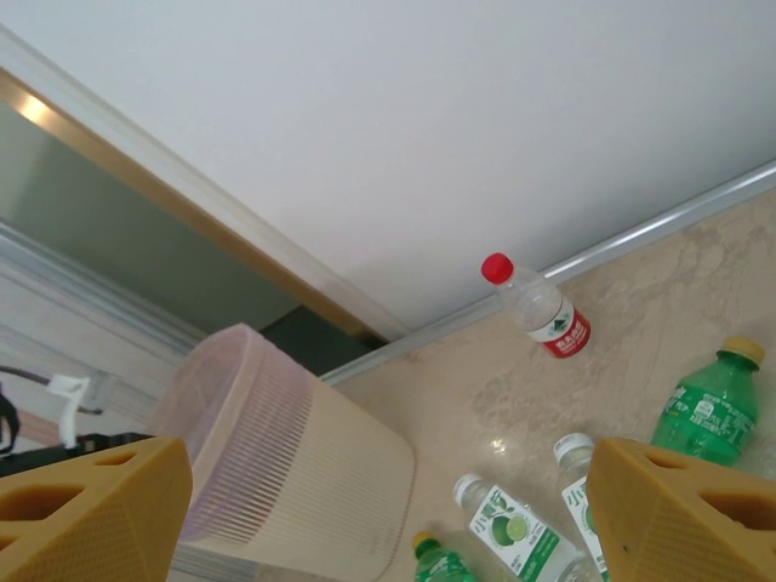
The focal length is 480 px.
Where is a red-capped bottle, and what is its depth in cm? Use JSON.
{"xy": [540, 308], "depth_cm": 52.3}
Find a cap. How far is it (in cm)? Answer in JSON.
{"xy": [497, 269], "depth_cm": 49.9}
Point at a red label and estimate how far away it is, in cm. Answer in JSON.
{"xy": [575, 338], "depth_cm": 54.2}
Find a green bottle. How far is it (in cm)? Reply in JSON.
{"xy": [707, 423], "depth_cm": 38.1}
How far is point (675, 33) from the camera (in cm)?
50.5
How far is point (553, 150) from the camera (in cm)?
62.7
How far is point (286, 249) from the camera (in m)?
0.84
